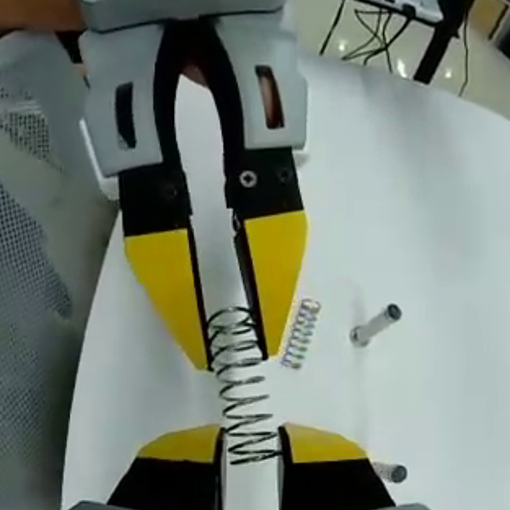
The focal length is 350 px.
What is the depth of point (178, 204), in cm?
10.6
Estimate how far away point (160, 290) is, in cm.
10.6
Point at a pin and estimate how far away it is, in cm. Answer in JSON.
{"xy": [375, 325], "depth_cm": 21.8}
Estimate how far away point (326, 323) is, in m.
0.256
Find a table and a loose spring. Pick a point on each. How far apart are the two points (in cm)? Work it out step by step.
Table: at (488, 300), depth ≈ 28.0 cm
Loose spring: at (302, 333), depth ≈ 25.0 cm
Gap in the image plane ≈ 20.1 cm
Depth gap = 28.0 - 25.0 = 3.0 cm
Total distance = √(gap in the image plane² + depth gap²) = √(20.1² + 3.0²) = 20.3 cm
